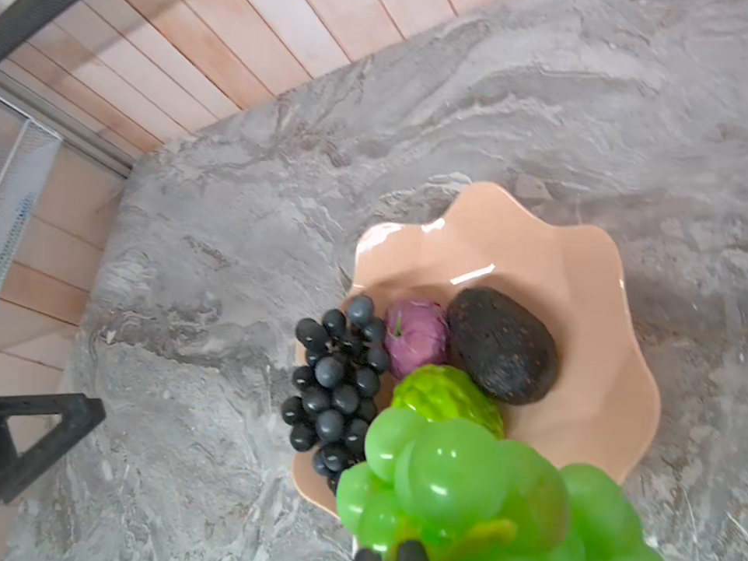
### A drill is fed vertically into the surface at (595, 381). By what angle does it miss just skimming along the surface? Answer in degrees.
50

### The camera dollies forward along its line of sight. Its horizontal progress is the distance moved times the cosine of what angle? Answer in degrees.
48

